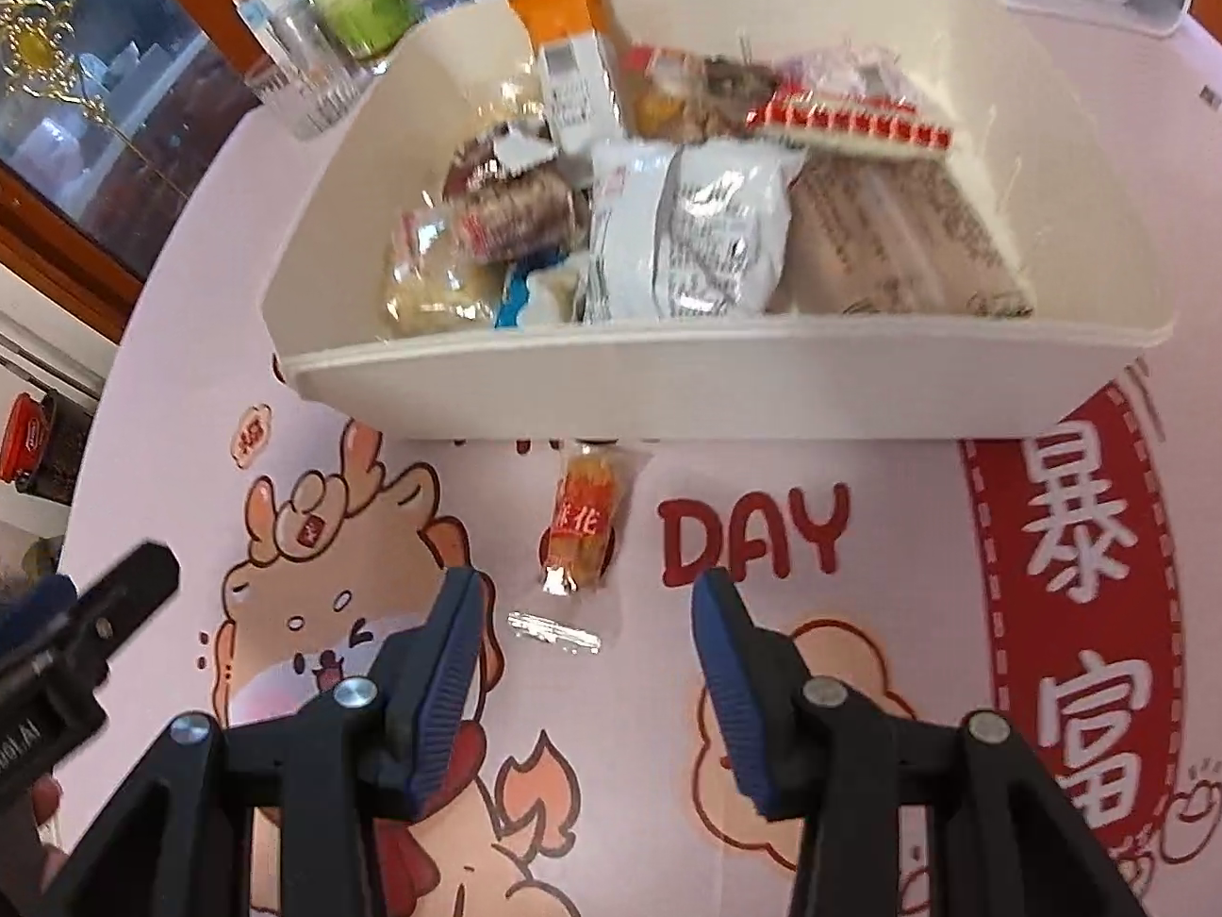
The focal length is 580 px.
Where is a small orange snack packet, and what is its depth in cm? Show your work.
Position in the image: (583, 519)
Endpoints: (554, 513), (616, 528)
Span in pixels = √((616 − 554)² + (528 − 513)²) = 64 px
Real span ≈ 2.2 cm
Depth = focal length × real span ÷ span in pixels = 580 × 2.2 ÷ 64 = 19.9 cm
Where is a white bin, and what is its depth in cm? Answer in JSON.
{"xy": [680, 385], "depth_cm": 16.5}
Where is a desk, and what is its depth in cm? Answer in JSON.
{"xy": [931, 640], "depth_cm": 16.1}
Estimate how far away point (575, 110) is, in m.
0.245
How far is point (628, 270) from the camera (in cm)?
18.9
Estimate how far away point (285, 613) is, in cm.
24.4
